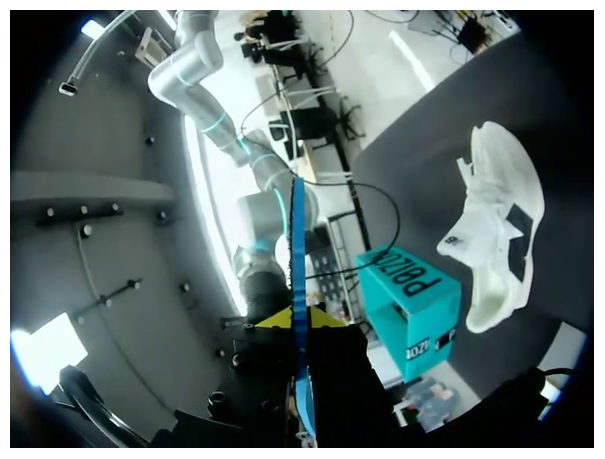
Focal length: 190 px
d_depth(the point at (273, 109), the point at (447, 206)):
2.56 m.
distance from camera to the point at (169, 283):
2.44 m.
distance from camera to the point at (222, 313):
3.14 m.
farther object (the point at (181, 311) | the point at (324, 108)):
The point at (181, 311).
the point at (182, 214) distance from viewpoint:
2.82 m.
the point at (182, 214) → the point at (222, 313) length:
1.91 m.
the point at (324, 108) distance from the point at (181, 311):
3.63 m.
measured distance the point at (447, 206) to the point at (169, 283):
3.33 m.
